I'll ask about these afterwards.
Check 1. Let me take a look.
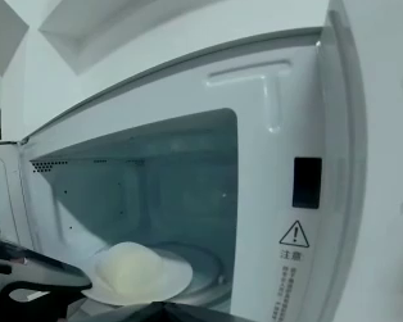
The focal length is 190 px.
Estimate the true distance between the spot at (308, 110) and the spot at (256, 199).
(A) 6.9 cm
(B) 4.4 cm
B

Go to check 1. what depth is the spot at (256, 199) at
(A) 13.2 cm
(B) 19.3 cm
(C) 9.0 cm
C

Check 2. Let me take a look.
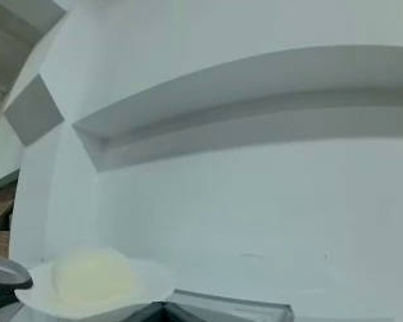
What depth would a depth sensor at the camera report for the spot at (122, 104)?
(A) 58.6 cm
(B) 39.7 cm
A

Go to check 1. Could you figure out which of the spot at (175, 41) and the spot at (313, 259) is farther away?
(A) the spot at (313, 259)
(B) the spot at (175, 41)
B

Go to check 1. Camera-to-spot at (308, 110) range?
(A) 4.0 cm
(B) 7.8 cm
B

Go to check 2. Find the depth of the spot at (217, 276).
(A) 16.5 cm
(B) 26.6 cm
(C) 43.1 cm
C

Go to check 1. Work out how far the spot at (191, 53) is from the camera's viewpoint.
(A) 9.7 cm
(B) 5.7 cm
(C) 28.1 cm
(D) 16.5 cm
A

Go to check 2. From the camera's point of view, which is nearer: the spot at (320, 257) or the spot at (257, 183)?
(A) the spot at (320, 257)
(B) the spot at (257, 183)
A

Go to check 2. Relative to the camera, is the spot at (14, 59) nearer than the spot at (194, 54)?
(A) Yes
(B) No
B

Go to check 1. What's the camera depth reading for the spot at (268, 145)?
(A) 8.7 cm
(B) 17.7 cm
A

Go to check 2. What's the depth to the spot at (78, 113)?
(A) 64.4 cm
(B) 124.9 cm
A

